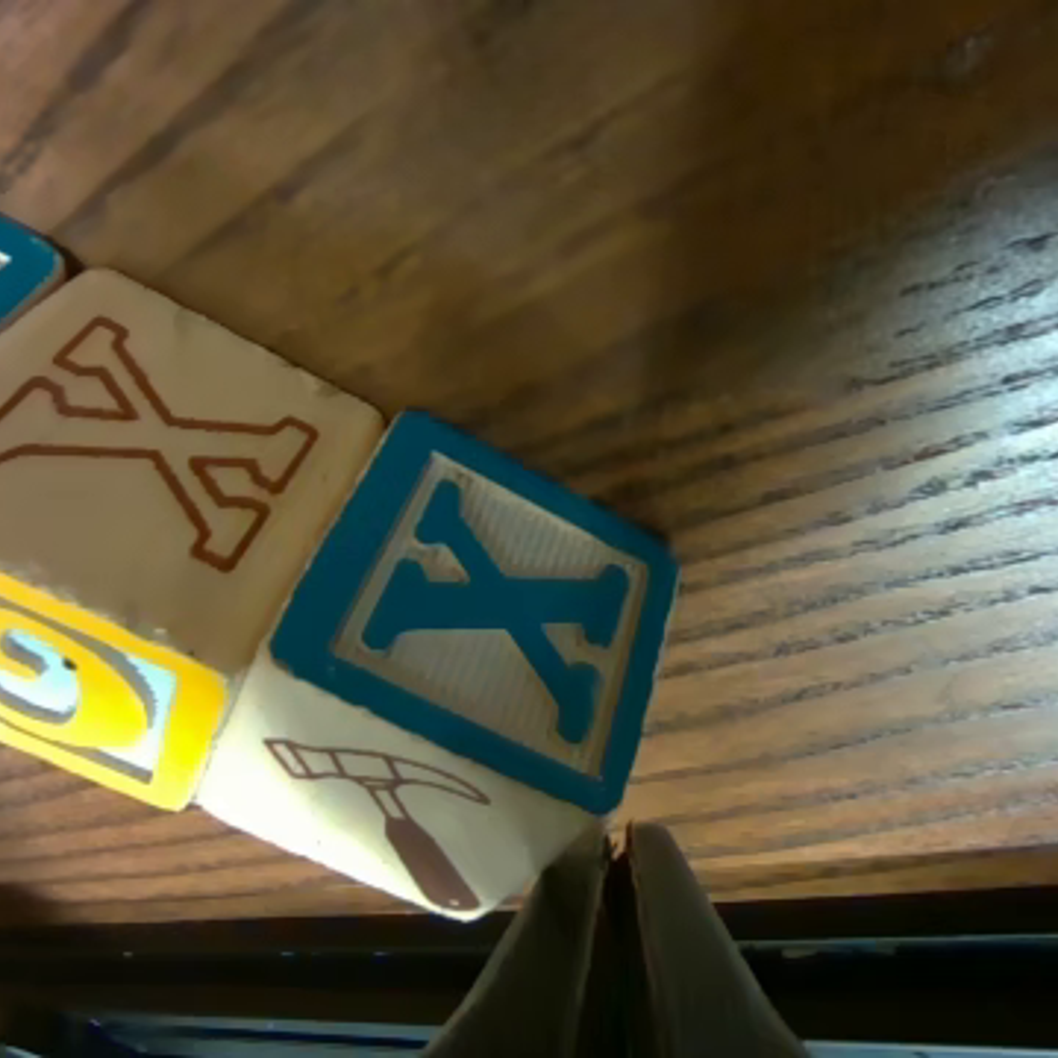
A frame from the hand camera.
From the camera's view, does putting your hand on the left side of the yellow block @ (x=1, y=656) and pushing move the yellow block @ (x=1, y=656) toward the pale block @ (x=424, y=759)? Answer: yes
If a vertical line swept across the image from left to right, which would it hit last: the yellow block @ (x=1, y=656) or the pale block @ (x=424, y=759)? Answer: the pale block
